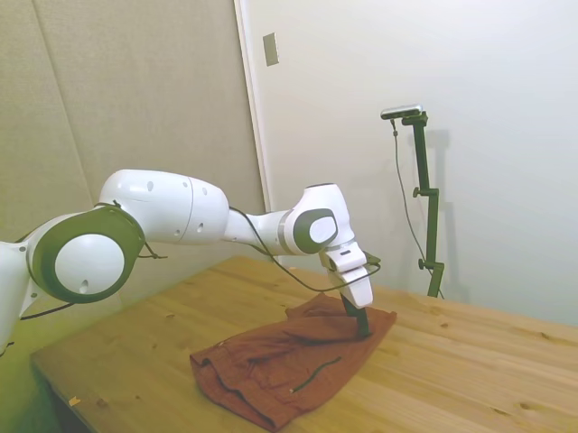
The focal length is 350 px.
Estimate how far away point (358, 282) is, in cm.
69.2
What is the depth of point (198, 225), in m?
0.522
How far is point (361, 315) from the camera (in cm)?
74.9
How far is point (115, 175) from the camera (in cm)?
48.2
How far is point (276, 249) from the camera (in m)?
0.724
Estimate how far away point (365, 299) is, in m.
0.694
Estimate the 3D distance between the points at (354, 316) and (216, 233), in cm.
44.7
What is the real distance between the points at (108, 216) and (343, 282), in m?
0.486
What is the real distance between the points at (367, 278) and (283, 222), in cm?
19.9
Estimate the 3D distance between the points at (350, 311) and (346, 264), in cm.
19.4
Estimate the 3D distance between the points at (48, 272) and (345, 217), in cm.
52.5
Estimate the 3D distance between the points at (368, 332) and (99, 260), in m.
0.571
